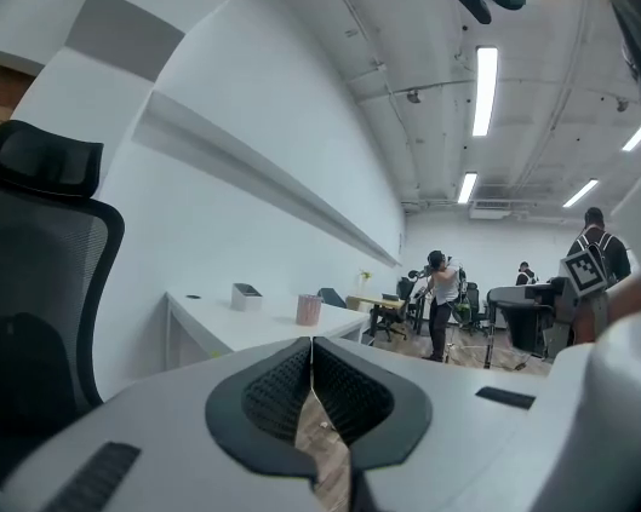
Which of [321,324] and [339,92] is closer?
[321,324]

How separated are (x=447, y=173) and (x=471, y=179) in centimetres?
82.1

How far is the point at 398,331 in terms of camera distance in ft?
11.027

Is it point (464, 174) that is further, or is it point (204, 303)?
point (464, 174)

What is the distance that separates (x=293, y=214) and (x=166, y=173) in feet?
2.885

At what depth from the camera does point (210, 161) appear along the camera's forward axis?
2.495 ft

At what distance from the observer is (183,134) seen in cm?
61.8

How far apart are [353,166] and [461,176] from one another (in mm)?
3364

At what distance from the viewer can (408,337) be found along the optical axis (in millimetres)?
3188

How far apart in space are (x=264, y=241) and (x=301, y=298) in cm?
60.3

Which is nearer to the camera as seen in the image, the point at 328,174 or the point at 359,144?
the point at 328,174

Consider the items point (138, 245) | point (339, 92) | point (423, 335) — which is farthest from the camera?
point (423, 335)

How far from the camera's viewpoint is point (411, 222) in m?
5.248

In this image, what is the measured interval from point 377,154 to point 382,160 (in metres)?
0.290

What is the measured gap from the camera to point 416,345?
2.760 meters

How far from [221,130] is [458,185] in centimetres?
508.6

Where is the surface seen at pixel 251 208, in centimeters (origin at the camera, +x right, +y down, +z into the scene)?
(-40.7, -27.8, 101.1)

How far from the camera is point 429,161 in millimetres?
3197

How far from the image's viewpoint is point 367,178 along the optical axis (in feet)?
7.400

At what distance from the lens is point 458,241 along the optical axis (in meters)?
4.596

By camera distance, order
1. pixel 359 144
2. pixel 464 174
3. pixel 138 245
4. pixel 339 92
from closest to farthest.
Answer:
1. pixel 138 245
2. pixel 339 92
3. pixel 359 144
4. pixel 464 174

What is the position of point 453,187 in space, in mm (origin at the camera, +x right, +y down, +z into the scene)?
(3355, -1674, 3856)

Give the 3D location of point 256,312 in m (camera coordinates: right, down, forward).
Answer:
(-0.255, 0.231, 0.694)
